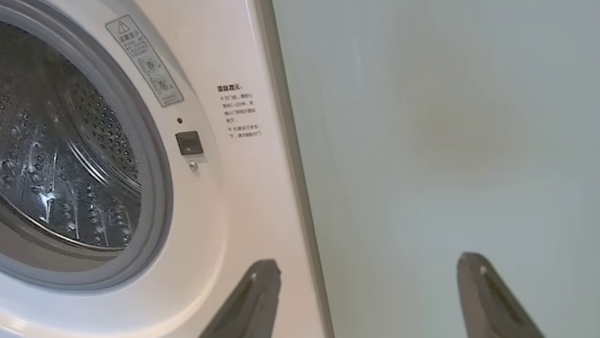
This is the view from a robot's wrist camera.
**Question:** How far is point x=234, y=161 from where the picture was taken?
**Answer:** 418 millimeters

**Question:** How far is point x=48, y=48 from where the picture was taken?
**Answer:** 514 millimeters

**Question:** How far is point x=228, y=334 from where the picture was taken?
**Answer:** 83 millimeters

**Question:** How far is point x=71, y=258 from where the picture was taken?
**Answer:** 584 millimeters

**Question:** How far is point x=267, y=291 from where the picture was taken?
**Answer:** 96 millimeters

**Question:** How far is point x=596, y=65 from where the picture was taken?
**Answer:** 312 millimeters

